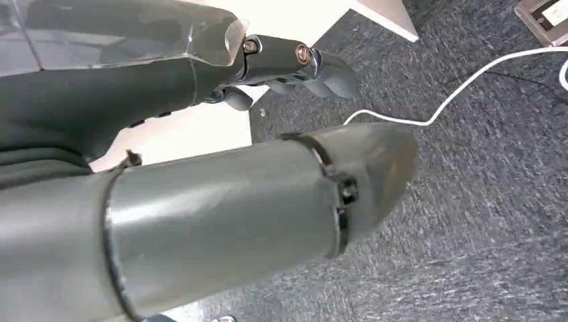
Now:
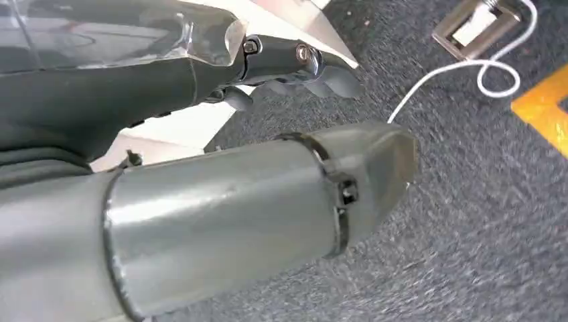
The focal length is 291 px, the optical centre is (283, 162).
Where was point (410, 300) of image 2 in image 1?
[427, 296]
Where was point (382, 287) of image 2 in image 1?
[401, 276]
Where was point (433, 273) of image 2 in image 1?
[457, 275]
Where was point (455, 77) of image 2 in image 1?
[532, 64]
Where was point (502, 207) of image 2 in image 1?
[553, 223]
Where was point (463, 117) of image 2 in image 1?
[530, 114]
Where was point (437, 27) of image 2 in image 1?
[523, 0]
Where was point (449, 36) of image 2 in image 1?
[536, 12]
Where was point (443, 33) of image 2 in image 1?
[529, 8]
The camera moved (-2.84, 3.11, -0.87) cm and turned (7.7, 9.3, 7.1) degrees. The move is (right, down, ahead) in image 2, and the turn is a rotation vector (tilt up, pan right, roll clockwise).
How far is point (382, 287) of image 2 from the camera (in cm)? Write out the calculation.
Match in image 1: (401, 276)
Lens distortion: small
Corrected for the turn = (401, 276) rotated by (-7.7, -9.3, -7.1) degrees = (370, 303)
Shift in y = 303 − 287 = 16 px
Pixels from centre = 303 − 162 = 141 px
Depth = (focal length × move down − pixels from centre × move ahead) ÷ shift = (291 × 3.11 − 141 × (-0.87)) ÷ 16 = (905.01 − (-122.67)) ÷ 16 = 1027.68 ÷ 16 = 64.2 cm
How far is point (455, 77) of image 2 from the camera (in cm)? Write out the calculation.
Match in image 1: (532, 64)
Lens distortion: small
Corrected for the turn = (532, 64) rotated by (-7.7, -9.3, -7.1) degrees = (443, 91)
Shift in y = 91 − 77 = 14 px
Pixels from centre = 91 − 162 = -71 px
Depth = (focal length × move down − pixels from centre × move ahead) ÷ shift = (291 × 3.11 − (-71) × (-0.87)) ÷ 14 = (905.01 − 61.77) ÷ 14 = 843.24 ÷ 14 = 60.2 cm
